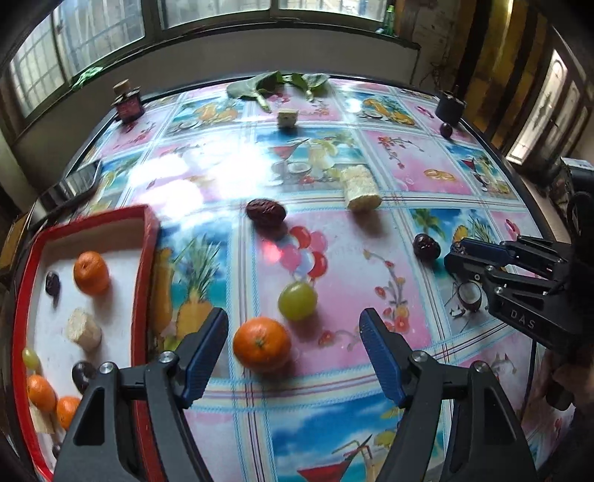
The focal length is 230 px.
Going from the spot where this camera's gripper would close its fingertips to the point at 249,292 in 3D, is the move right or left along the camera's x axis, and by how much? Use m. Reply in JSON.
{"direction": "left", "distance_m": 0.031}

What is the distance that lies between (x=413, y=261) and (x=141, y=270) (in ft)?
0.678

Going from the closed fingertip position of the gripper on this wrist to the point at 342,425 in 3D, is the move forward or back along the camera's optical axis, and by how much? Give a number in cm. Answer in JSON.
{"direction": "back", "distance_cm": 1.9}

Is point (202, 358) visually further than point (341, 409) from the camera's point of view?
No

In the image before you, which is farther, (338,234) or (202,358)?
(338,234)

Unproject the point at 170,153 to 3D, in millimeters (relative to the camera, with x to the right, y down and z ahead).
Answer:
(-158, -124, 241)

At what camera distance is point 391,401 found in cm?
11.9

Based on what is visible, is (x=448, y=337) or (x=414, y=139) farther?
(x=414, y=139)

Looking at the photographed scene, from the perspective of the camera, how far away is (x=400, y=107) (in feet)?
1.093

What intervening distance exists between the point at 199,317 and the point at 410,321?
151 mm

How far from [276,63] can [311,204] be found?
41.84 inches

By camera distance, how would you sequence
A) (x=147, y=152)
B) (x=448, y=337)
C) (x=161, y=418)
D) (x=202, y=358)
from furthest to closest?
(x=147, y=152)
(x=448, y=337)
(x=202, y=358)
(x=161, y=418)

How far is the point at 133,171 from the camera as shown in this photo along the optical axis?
8.90 inches

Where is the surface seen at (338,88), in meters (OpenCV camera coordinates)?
(0.082, -0.309, 0.350)

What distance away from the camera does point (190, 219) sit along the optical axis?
18.6cm

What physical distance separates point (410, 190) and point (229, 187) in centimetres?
18.4

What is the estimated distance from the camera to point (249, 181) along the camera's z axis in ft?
0.690

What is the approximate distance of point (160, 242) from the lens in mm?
174

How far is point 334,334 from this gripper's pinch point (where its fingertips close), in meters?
0.036

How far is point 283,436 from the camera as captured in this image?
108 millimetres

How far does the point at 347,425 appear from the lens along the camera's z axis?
112mm

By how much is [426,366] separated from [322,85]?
0.457 m

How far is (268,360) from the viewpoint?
0.113 m

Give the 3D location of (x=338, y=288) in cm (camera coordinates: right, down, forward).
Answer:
(3.1, 2.7, 15.9)

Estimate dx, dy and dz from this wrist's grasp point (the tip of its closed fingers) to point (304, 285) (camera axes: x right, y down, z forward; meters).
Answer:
(0.006, -0.014, 0.008)

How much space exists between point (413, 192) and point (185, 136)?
295 mm

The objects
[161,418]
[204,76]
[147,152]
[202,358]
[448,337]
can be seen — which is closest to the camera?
[161,418]
